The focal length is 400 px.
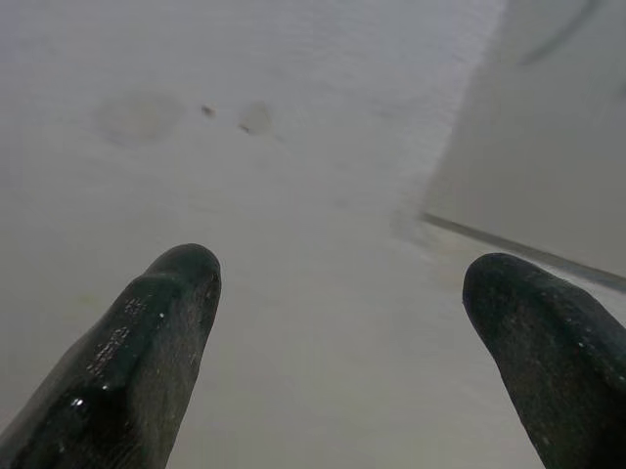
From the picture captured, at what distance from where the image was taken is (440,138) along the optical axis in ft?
0.941

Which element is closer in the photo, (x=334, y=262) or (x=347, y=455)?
(x=334, y=262)

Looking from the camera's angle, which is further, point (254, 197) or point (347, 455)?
point (347, 455)

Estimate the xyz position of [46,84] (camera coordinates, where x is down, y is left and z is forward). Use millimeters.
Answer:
(-127, 228, 335)

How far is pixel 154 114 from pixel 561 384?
0.334 metres

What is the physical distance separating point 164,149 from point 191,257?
271mm

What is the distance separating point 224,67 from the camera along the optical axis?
0.301 metres

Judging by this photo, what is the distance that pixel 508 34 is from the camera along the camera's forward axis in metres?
0.257

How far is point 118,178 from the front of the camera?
35.1 centimetres

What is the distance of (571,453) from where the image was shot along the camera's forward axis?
67 mm

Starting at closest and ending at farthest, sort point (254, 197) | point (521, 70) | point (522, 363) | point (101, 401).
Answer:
1. point (101, 401)
2. point (522, 363)
3. point (521, 70)
4. point (254, 197)

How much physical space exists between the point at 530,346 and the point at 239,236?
290 mm

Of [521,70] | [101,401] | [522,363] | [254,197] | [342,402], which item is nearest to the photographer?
[101,401]

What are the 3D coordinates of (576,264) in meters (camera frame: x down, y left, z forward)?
(0.023, -0.196, 0.294)

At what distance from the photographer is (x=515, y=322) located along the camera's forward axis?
8.2 centimetres

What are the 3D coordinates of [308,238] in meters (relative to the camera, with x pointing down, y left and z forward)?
(0.004, 0.005, 0.334)

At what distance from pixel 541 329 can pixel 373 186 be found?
0.241m

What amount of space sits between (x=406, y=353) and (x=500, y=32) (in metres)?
0.259

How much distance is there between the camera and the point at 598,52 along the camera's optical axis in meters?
0.249

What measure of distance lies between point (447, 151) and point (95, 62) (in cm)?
28.8

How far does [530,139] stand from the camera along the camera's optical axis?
0.274m

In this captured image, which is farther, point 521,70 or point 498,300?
point 521,70

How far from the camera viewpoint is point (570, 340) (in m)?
0.066
